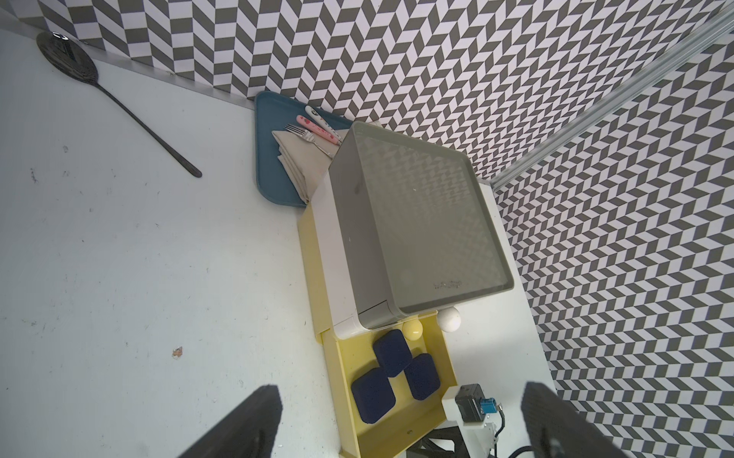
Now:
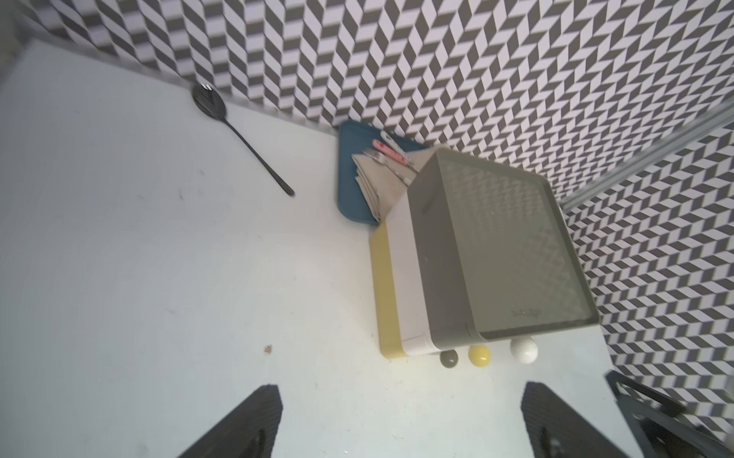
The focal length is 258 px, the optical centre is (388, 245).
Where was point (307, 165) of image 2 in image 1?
[218, 142]
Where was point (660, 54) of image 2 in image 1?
[563, 41]
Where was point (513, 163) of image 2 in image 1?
[445, 143]
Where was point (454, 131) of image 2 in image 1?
[385, 108]
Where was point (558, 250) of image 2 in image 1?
[478, 223]
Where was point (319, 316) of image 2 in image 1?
[241, 311]
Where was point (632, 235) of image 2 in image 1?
[548, 209]
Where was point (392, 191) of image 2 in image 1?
[320, 170]
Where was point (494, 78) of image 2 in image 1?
[419, 54]
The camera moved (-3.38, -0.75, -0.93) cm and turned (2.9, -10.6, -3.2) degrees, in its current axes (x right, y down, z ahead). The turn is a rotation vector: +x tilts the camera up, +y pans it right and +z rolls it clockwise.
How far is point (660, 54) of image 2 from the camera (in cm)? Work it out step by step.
In image 1: (563, 41)
Lens distortion: small, but non-square pixels can throw off triangulation
Depth ≈ 45.8 cm
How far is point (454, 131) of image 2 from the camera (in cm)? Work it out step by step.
In image 1: (385, 108)
Lens distortion: small, but non-square pixels can throw off triangulation
Depth ≈ 56.6 cm
